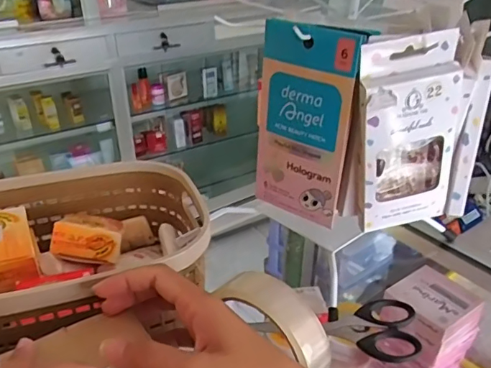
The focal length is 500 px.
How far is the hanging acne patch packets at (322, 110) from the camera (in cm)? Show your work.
Endpoints: (322, 25), (284, 209)
Actual span ≈ 14.4 cm
Span in the image = sqrt((322 - 284)^2 + (209 - 25)^2) = 188 px
Distance = focal length * actual span / span in the image = 500 * 14.4 / 188 = 38.3 cm
